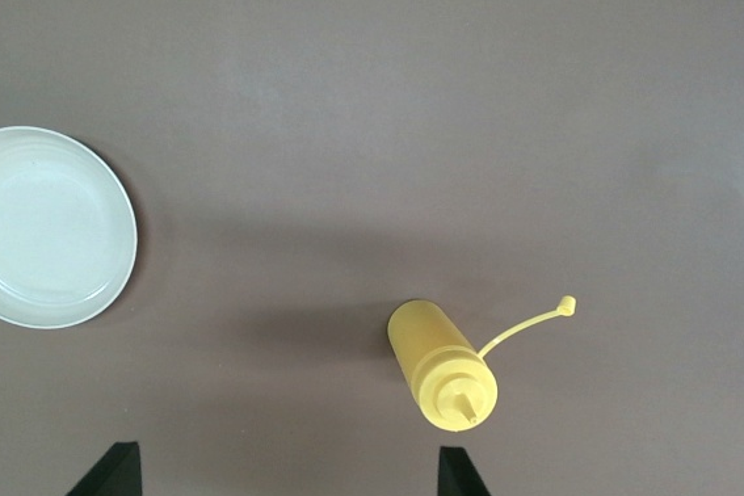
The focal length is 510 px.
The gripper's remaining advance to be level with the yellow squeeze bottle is 21.5 centimetres.
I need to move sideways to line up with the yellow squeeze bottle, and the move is 10.6 centimetres to the right.
